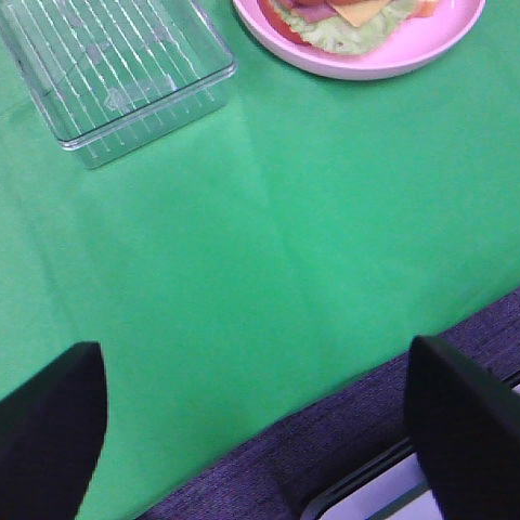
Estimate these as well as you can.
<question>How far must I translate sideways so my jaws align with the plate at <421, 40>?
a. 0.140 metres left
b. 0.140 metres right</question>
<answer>b. 0.140 metres right</answer>
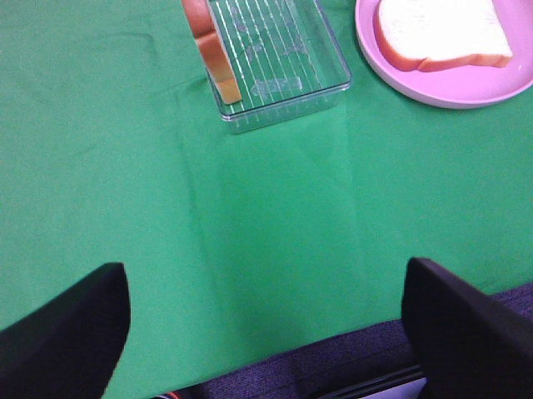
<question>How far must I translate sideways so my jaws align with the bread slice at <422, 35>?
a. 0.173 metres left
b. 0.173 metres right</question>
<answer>b. 0.173 metres right</answer>
